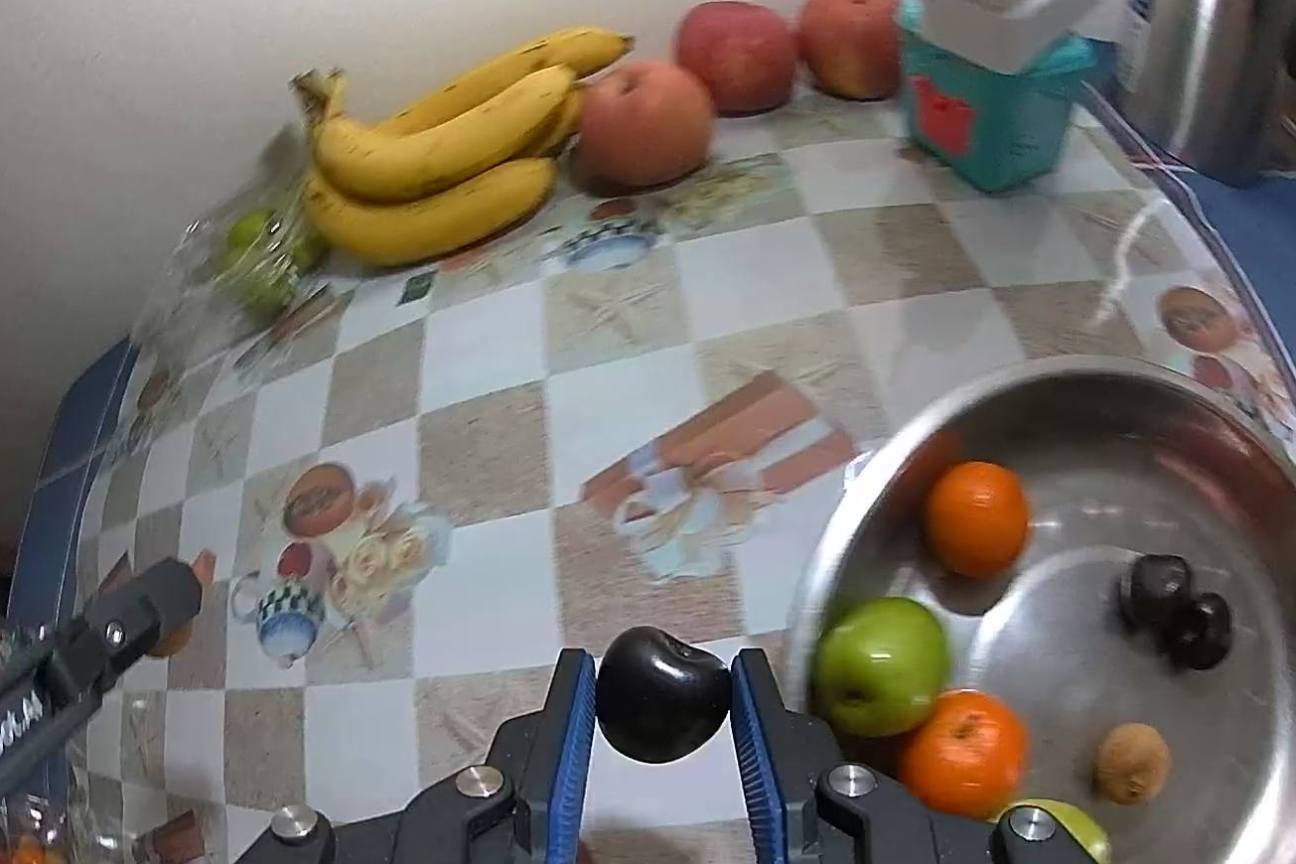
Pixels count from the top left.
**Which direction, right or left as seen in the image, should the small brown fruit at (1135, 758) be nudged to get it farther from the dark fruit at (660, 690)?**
right

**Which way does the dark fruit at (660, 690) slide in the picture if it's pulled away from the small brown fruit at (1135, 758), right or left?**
left

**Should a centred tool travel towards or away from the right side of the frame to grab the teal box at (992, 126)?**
towards

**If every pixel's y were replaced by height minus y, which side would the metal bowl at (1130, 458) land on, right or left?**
right

